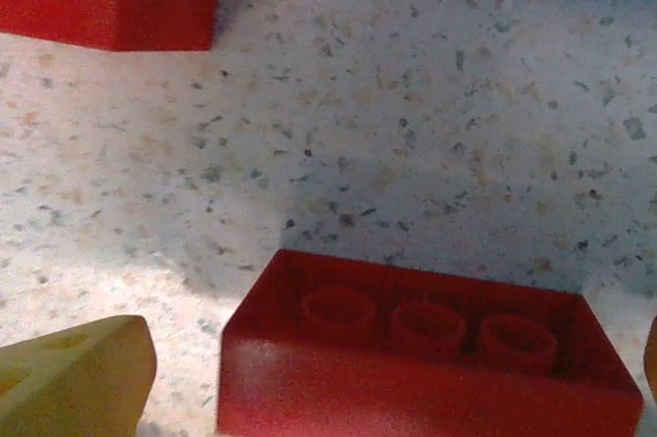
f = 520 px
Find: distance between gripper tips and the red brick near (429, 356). 0.015 m
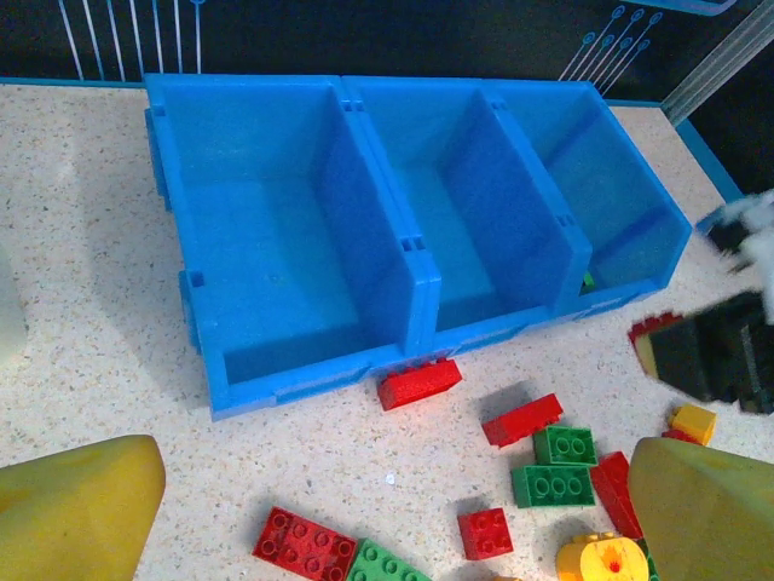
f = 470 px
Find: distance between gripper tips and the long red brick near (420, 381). 0.292 m
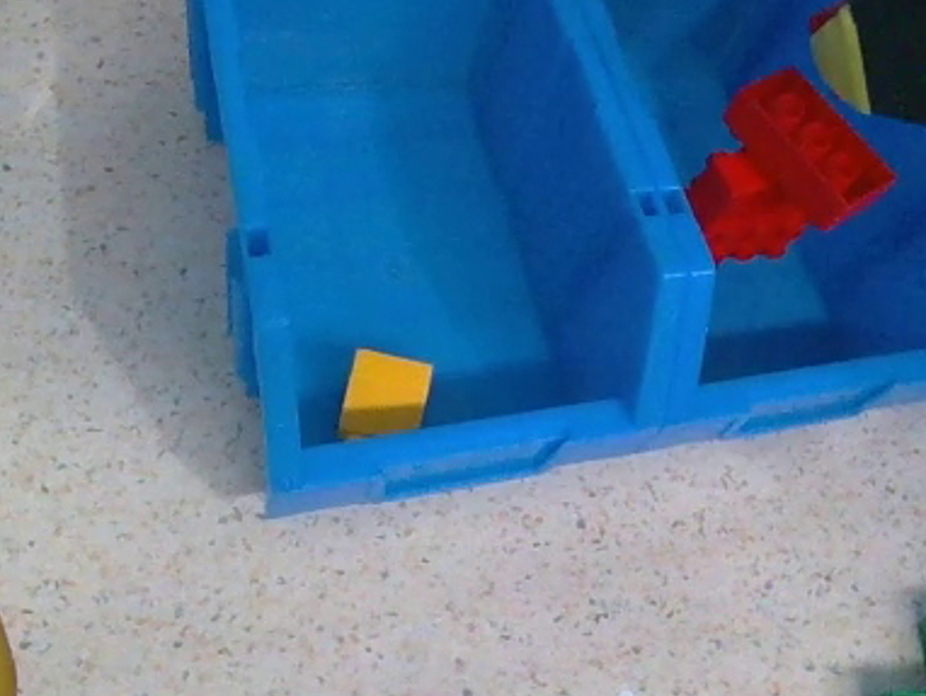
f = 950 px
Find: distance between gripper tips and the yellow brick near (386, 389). 0.286 m
